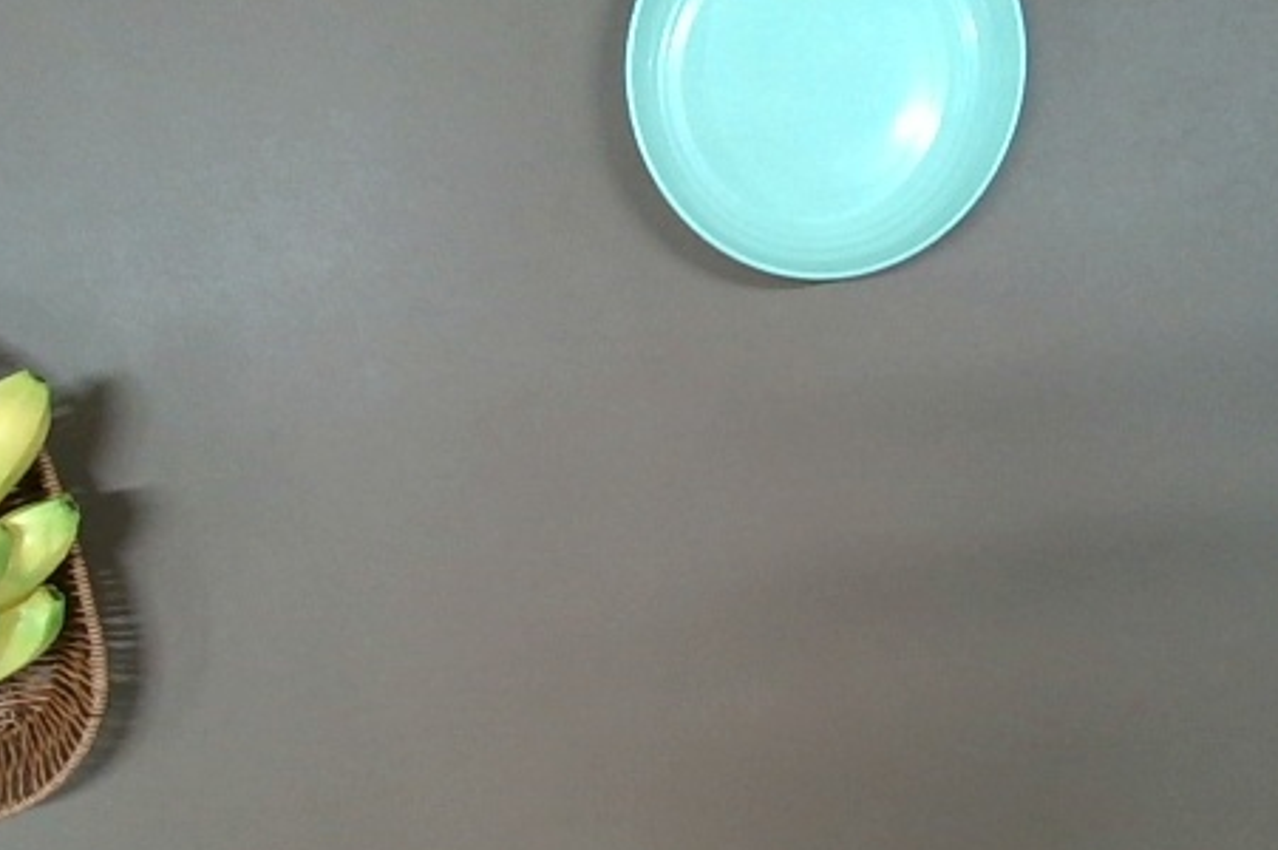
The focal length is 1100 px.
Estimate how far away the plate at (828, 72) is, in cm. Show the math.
Physical span ~ 20.0 cm
Edge pixels: (624, 86), (1024, 86)
Apparent span = 1024 - 624 = 400 px
Depth = focal length * physical span / apparent span = 1100 * 20.0 / 400 = 55.0 cm
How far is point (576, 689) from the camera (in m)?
0.636
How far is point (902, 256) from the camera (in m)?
0.566
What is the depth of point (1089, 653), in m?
0.642
